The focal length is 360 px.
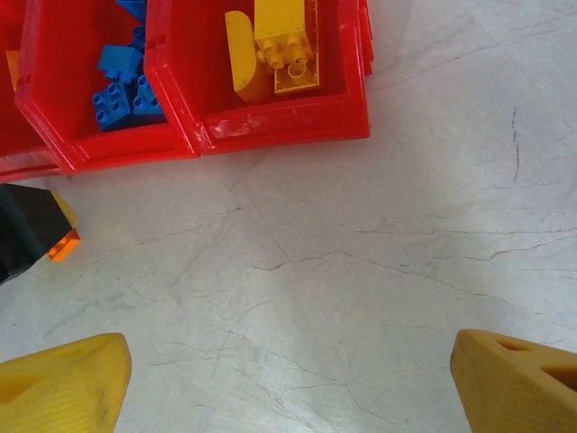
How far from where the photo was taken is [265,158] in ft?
0.882

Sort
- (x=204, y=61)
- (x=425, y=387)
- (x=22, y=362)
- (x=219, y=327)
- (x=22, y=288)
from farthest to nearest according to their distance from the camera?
(x=22, y=288) > (x=219, y=327) > (x=204, y=61) > (x=425, y=387) > (x=22, y=362)

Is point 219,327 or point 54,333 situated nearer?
point 219,327

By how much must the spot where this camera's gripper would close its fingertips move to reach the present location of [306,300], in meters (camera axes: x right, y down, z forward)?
(0.014, 0.022, 0.151)

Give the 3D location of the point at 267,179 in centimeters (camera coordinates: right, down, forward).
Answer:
(-1.3, -2.9, 26.6)

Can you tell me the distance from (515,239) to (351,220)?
0.316ft

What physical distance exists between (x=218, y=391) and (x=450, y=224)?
19.9cm

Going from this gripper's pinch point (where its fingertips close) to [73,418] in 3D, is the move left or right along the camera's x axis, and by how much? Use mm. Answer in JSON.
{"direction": "left", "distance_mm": 44}

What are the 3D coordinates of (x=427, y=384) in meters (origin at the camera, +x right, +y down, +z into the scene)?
(0.086, 0.100, 0.210)

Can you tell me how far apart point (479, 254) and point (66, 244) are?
1.102ft

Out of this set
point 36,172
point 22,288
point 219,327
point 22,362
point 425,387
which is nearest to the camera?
point 22,362

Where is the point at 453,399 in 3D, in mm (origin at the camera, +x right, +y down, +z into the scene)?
(99, 105, 204)

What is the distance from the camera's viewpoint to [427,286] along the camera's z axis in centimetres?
21.7

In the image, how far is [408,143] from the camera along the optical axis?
23.2cm

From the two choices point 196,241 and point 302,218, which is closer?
point 302,218

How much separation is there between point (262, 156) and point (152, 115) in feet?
0.284

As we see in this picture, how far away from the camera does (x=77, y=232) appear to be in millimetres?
332

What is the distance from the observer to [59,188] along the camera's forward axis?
1.142 feet

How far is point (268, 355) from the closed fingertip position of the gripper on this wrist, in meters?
0.168

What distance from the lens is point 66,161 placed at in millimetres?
291

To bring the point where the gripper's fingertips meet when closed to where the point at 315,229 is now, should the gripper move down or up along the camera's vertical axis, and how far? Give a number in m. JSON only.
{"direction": "up", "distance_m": 0.027}

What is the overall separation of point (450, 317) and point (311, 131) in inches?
5.56

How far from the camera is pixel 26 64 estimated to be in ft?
0.851

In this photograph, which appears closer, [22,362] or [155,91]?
[22,362]

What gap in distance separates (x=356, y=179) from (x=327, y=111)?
0.054 meters

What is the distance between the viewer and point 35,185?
1.189 ft

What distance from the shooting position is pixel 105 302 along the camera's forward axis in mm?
309
